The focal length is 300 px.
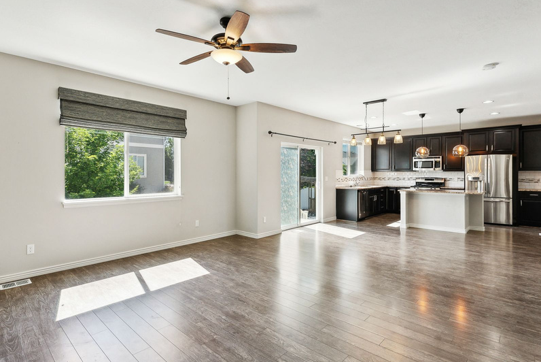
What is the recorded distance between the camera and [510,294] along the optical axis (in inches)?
130

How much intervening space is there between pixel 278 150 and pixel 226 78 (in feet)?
7.40

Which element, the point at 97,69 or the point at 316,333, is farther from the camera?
the point at 97,69

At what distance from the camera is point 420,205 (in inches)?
275

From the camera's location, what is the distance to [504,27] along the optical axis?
2.92 meters

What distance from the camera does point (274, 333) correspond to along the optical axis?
2.38 m

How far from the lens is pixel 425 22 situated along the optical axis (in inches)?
110

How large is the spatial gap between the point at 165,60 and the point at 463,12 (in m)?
3.01

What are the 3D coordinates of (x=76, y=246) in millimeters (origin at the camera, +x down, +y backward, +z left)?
(875, -3742, 2595)

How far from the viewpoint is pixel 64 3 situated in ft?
7.37

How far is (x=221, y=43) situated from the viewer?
243cm

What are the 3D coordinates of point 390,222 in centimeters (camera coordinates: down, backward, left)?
(103, -766, -293)

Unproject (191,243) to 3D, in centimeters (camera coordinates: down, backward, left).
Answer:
(111, -514, 142)

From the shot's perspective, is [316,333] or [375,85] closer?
[316,333]

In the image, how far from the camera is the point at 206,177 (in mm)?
5404

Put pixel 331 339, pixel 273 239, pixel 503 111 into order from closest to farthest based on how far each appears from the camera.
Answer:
1. pixel 331 339
2. pixel 273 239
3. pixel 503 111

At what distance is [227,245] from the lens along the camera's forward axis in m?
5.07

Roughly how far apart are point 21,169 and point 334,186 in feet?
21.6

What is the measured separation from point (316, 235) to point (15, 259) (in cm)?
475

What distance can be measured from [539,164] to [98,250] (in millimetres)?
9364

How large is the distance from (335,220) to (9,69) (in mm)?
7014

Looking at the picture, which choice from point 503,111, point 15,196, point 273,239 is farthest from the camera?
point 503,111
